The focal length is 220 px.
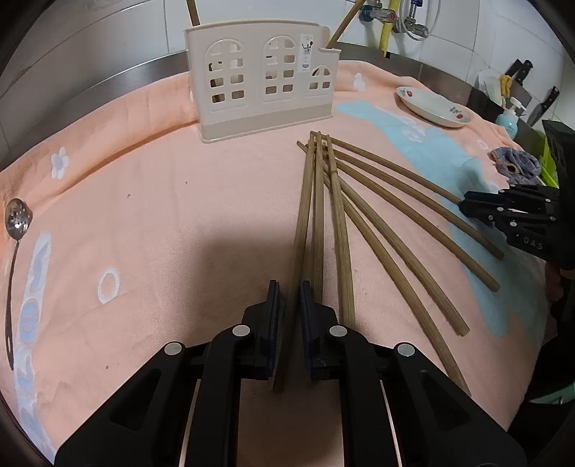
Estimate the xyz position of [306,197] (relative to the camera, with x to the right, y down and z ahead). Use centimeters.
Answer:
(1.3, -2.7, 17.3)

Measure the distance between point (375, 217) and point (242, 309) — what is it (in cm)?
11.7

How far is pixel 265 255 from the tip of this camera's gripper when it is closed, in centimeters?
2.7

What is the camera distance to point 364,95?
1.251 ft

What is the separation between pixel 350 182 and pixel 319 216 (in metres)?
0.06

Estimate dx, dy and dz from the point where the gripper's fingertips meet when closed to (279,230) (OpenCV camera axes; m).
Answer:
(-0.007, -0.036, 0.025)

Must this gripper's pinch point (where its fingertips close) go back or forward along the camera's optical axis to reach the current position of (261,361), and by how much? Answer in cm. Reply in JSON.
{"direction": "back", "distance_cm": 6.6}

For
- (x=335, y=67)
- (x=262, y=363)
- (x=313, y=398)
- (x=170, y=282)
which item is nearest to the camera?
(x=262, y=363)

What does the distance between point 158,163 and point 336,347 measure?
9.63 inches

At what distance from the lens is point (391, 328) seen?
0.11m

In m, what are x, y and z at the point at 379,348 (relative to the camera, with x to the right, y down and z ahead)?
(0.035, 0.045, 0.072)

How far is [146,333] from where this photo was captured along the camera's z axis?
10.2cm

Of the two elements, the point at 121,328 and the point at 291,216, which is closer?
the point at 121,328

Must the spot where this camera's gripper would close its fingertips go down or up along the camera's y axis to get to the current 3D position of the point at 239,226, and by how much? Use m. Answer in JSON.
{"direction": "up", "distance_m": 0.039}

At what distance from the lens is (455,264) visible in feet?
0.46

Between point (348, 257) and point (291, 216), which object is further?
point (291, 216)

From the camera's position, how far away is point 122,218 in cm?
15.7

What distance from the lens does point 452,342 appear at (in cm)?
10.1

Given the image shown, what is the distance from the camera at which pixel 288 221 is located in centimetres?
16.1

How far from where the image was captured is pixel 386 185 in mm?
195

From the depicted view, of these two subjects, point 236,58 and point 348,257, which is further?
point 236,58

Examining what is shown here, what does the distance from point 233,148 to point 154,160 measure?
97 millimetres

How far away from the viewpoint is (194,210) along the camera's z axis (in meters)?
0.17

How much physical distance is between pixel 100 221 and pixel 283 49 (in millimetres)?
260

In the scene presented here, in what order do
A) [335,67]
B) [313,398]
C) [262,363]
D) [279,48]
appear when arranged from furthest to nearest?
[335,67] > [279,48] > [313,398] > [262,363]

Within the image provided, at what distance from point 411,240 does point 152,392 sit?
0.18 m

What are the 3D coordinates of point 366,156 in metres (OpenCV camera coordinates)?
(0.084, -0.083, 0.223)
